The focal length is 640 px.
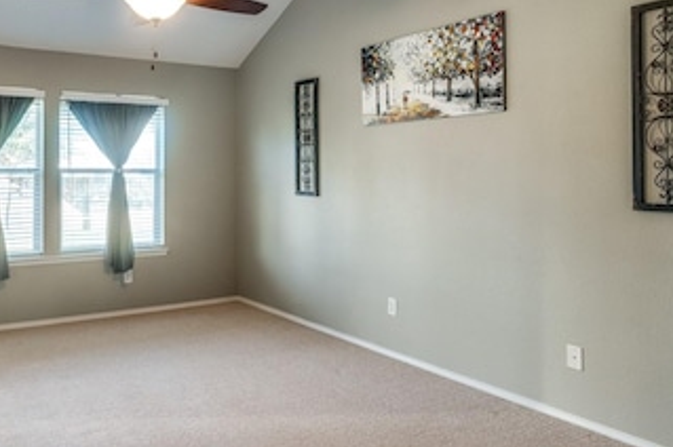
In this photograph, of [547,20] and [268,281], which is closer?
[547,20]

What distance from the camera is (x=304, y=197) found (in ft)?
18.4

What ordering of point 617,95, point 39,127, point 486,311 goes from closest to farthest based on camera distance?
1. point 617,95
2. point 486,311
3. point 39,127

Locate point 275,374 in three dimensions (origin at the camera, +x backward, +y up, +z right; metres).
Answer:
(-4.37, -1.02, -0.44)

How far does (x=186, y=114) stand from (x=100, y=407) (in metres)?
3.35

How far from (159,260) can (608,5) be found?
14.1 ft

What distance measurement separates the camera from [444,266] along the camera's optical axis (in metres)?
4.44

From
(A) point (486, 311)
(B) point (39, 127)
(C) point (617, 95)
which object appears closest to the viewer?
(C) point (617, 95)

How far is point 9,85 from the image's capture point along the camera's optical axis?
503cm

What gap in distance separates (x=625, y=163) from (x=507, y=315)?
1.13 meters

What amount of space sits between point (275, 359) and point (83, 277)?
6.92 ft

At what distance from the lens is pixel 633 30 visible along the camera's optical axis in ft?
11.1

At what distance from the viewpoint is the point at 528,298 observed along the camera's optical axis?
4002 mm

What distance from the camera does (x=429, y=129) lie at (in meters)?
4.48

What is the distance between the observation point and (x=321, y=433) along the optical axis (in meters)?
3.46

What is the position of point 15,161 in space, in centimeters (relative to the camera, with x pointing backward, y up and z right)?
(-513, 54, -280)

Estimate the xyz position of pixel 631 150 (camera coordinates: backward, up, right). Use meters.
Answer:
(-3.46, 0.37, 1.42)

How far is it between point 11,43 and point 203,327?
9.80ft

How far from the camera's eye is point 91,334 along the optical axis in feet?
16.8

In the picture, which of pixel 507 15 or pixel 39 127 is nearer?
pixel 507 15

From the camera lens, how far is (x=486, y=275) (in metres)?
4.19

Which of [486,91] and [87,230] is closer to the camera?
[486,91]

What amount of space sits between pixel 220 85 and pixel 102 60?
1254 mm
